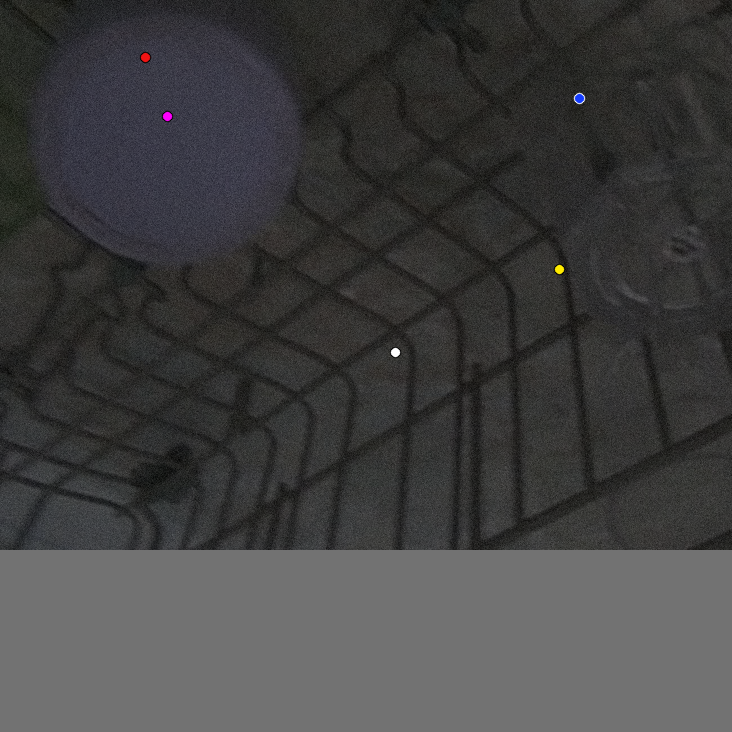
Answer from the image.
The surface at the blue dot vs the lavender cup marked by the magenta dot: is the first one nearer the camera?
no
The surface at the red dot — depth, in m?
roughly 0.209 m
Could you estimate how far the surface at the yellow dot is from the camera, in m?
roughly 0.422 m
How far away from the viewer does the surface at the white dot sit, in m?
roughly 0.472 m
